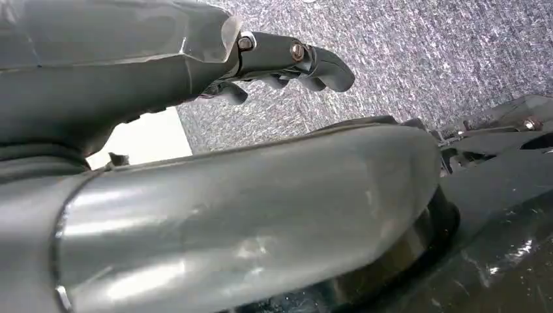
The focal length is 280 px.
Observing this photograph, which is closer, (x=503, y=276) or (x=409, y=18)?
(x=503, y=276)

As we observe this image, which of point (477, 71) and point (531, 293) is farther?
point (477, 71)

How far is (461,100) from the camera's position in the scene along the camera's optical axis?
0.622m

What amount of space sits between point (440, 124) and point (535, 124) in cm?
36.5

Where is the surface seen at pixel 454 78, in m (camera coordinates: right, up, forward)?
(0.390, 0.179, 0.623)

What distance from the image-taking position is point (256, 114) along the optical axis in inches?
43.89

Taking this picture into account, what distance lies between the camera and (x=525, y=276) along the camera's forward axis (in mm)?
73

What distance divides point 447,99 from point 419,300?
69.7 cm

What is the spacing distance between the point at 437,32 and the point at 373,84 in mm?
189

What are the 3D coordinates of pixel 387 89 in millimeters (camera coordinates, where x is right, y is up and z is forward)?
(281, 182, 742)

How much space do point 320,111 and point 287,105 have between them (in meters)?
0.141

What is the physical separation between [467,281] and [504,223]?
0.025 meters

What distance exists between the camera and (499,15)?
55.0 cm

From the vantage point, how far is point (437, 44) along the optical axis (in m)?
0.633

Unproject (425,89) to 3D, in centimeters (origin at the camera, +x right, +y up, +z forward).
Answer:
(34.9, 16.6, 67.3)

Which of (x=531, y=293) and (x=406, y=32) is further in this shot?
(x=406, y=32)

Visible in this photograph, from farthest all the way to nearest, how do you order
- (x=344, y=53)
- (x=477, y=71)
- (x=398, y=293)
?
(x=344, y=53) > (x=477, y=71) > (x=398, y=293)

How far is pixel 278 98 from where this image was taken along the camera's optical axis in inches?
40.18

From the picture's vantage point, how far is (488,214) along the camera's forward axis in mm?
88

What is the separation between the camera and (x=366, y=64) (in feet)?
2.520

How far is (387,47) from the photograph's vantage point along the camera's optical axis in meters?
0.717

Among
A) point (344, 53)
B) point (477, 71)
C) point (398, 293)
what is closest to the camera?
point (398, 293)
